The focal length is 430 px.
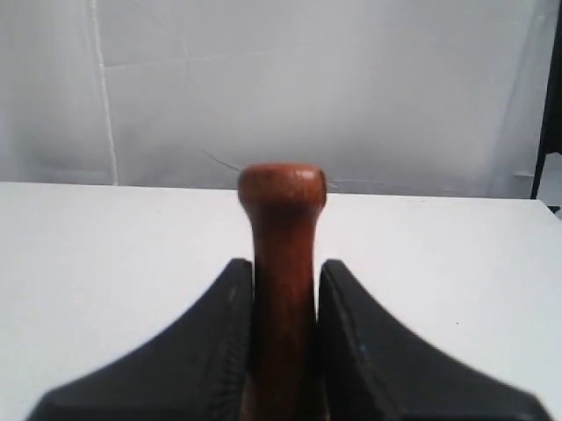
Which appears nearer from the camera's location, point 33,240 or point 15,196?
point 33,240

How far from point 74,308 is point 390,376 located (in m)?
0.36

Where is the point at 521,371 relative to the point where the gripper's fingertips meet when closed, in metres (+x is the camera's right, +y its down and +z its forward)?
(0.166, 0.091, 0.183)

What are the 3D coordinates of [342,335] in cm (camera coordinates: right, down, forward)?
(1.2, 2.7, 8.1)

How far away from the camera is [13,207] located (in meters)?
0.53

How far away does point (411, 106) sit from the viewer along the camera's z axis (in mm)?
595

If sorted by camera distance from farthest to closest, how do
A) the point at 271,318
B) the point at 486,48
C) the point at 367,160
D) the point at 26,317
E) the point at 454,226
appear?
the point at 367,160, the point at 486,48, the point at 454,226, the point at 26,317, the point at 271,318

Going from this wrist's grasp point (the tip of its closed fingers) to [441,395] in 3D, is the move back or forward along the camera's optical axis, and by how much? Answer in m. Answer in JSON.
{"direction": "back", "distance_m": 0.064}

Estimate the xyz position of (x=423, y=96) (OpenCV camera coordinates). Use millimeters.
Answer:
(194, -130, 587)

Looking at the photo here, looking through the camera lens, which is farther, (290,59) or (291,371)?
(290,59)

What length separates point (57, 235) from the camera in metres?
0.47

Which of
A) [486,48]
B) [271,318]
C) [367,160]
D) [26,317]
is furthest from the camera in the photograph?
[367,160]

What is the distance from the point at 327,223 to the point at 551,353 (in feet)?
0.79

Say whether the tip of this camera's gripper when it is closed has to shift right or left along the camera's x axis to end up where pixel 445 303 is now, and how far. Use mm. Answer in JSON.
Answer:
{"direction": "right", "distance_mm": 139}

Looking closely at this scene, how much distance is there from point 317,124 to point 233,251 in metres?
0.26

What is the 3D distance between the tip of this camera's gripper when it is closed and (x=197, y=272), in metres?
0.30

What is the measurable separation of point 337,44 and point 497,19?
197 mm

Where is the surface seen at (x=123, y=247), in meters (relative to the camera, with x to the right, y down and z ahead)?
(-0.161, 0.057, 0.447)

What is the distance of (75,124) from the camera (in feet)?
2.13

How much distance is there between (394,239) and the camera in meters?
0.46

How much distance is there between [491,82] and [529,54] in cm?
5.3

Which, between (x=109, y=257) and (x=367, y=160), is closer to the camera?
(x=109, y=257)

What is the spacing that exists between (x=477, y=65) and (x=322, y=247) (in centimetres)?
32.8

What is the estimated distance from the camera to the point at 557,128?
582mm

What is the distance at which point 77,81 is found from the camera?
61.9cm

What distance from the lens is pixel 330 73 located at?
0.59 metres

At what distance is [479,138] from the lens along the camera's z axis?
1.965 feet
